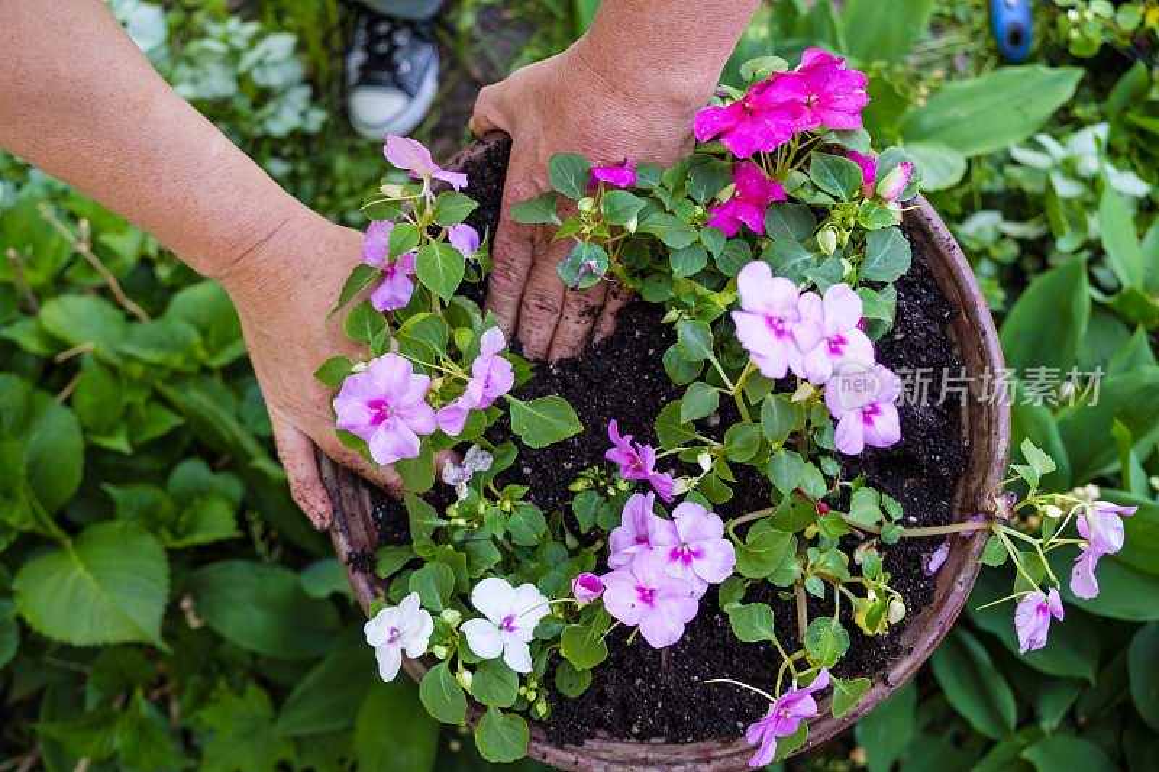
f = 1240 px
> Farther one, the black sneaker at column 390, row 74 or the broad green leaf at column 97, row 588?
black sneaker
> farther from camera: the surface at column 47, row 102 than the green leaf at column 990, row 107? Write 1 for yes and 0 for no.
0
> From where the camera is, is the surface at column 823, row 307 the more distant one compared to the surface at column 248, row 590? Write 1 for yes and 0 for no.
0
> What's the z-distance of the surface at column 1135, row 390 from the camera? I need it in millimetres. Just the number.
807
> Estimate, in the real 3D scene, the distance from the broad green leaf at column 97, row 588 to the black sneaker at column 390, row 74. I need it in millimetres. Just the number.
530
